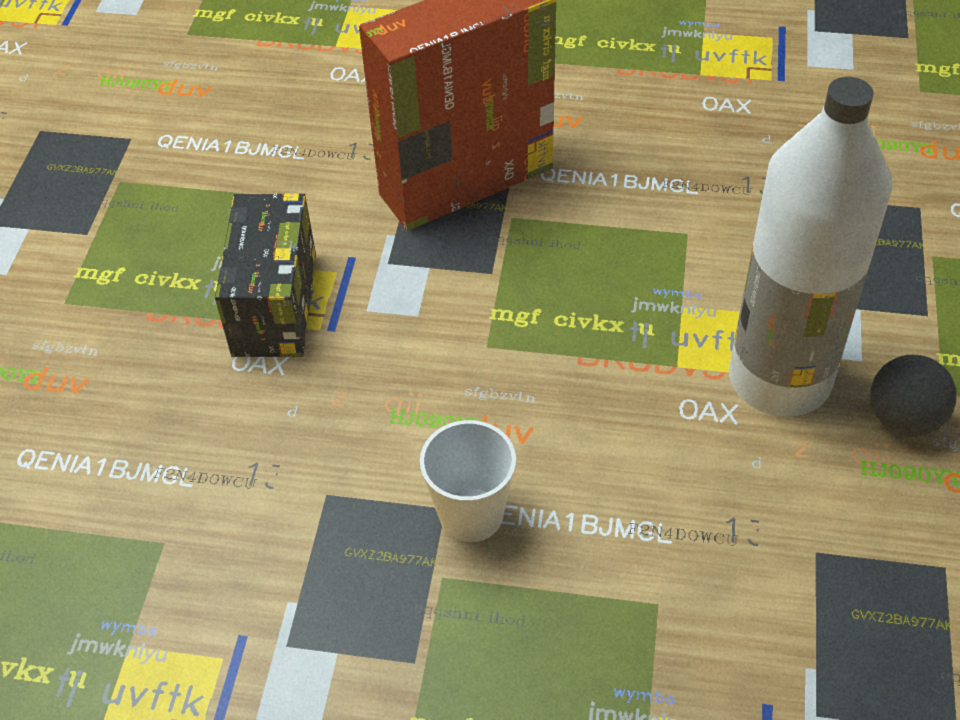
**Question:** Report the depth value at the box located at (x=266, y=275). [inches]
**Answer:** 43.8

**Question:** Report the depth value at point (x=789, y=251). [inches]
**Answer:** 37.9

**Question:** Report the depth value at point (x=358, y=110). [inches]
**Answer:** 53.4

